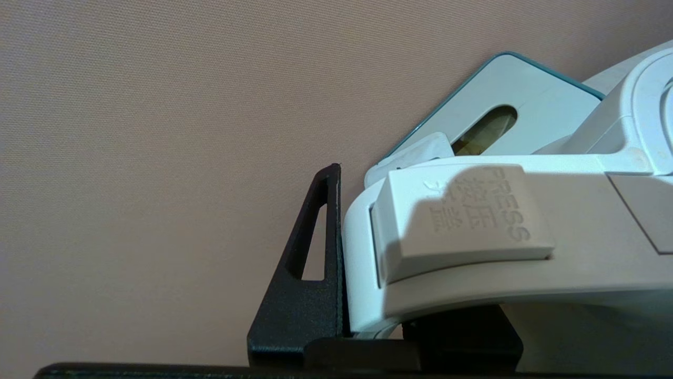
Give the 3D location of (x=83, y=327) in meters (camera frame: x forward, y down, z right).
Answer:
(0.357, 0.142, -0.268)

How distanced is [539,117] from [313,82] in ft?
0.585

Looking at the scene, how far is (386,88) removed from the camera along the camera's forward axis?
1.043ft

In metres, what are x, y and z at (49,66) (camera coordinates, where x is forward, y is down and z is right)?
(0.217, -0.081, -0.185)

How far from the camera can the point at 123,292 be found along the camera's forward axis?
34.6 cm

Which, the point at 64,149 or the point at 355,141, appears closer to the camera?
the point at 64,149

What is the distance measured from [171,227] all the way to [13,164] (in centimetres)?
12.1

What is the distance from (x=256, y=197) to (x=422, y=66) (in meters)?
0.201

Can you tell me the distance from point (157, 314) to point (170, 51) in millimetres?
287

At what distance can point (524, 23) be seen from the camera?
33.3cm

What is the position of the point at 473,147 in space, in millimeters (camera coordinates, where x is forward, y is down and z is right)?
(296, -39, 118)

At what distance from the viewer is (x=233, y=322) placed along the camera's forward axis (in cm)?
43.9

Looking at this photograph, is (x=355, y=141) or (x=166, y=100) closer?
(x=166, y=100)

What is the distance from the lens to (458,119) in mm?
305

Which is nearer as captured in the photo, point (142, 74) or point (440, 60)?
point (142, 74)

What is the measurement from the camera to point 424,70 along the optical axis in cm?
32.2

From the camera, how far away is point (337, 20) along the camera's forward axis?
265 mm

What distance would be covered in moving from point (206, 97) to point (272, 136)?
6.3 cm

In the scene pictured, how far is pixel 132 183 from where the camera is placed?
0.285 m

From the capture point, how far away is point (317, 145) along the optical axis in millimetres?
324

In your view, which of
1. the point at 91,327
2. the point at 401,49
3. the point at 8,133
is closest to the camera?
the point at 8,133

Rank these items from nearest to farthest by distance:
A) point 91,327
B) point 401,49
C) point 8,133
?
point 8,133 → point 401,49 → point 91,327

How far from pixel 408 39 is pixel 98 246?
332 mm
